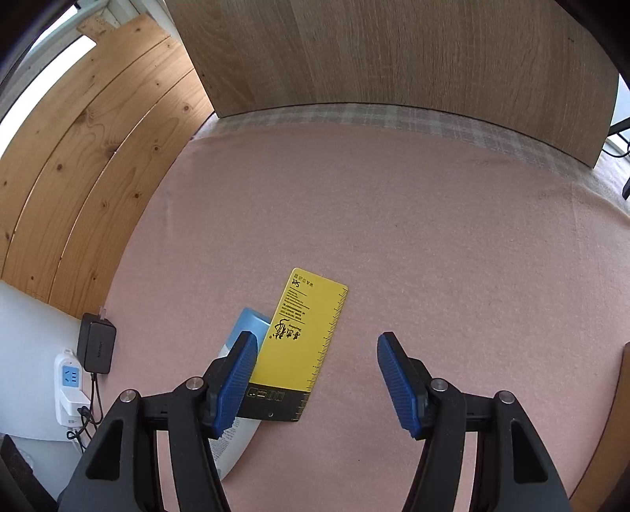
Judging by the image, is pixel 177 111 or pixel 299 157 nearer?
pixel 299 157

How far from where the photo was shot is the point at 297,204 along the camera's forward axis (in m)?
0.196

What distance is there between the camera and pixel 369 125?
212mm

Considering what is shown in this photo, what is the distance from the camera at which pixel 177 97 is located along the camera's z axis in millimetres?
261

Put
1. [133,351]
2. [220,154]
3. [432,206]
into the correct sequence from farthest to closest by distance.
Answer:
[220,154] → [133,351] → [432,206]

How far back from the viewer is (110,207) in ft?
0.748

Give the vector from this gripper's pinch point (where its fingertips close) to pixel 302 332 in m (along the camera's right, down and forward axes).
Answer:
(-0.009, -0.001, 0.011)

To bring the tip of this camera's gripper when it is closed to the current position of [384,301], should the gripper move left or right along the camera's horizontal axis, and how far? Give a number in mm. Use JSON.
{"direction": "right", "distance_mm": 43}

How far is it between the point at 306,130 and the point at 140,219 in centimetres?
24.9

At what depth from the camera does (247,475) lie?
13.0 centimetres

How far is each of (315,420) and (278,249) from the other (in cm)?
12.7

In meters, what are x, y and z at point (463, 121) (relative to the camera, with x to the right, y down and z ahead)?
(0.158, -0.162, 0.186)

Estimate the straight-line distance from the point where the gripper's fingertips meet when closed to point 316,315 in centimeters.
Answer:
1.9

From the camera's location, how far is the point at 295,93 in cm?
24.1

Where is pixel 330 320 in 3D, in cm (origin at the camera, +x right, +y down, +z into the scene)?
(0.9, 3.0, 15.2)

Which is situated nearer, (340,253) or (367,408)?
(367,408)

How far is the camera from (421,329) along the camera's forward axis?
0.139 meters

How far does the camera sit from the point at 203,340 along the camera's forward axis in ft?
0.582

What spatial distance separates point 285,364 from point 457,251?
0.135 m

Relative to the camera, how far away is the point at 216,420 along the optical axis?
6.2 centimetres

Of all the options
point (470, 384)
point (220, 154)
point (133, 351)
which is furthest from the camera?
point (220, 154)

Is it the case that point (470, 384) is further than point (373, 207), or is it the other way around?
point (373, 207)

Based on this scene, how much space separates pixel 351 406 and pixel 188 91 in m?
0.462

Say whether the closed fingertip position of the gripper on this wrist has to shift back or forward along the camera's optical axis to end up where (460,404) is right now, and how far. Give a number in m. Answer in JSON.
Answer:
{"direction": "back", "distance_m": 0.069}

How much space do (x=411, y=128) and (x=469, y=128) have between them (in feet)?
0.220

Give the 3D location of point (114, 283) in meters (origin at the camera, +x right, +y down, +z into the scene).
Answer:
(-0.267, 0.014, 0.242)

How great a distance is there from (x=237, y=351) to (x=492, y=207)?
0.651ft
